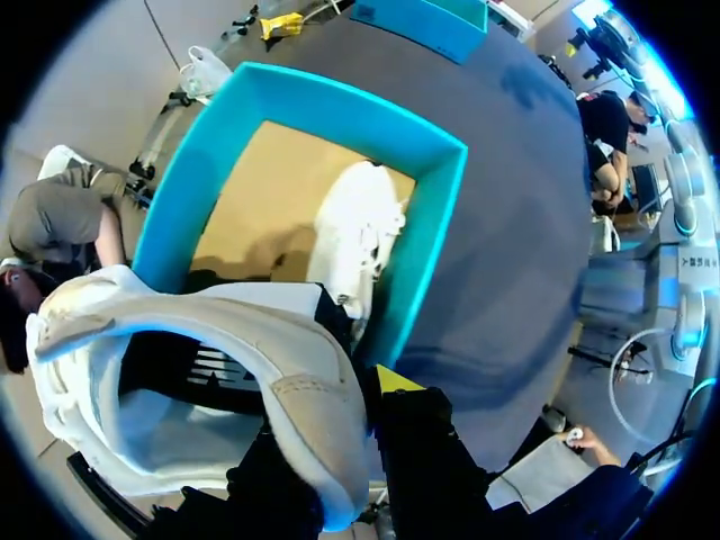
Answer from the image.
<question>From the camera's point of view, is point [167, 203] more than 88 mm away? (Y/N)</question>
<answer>Y</answer>
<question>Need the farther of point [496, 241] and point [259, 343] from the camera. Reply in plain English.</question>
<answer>Point [496, 241] lies farther out.</answer>
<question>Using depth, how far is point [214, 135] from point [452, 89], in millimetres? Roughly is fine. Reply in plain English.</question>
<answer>490 mm or so.</answer>
